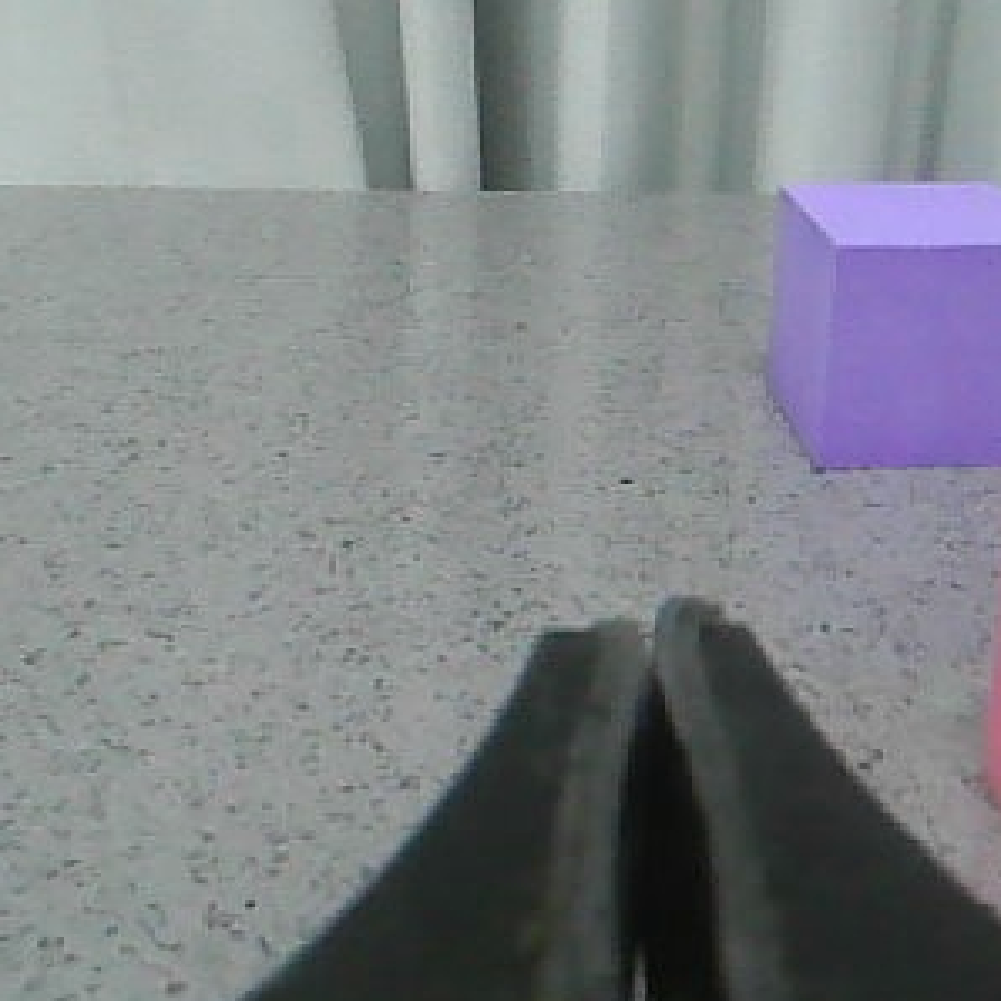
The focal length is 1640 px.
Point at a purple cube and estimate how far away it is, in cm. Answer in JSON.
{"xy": [918, 293], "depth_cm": 40.1}
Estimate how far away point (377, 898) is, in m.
0.080
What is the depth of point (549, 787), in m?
0.092
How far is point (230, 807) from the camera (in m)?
0.280
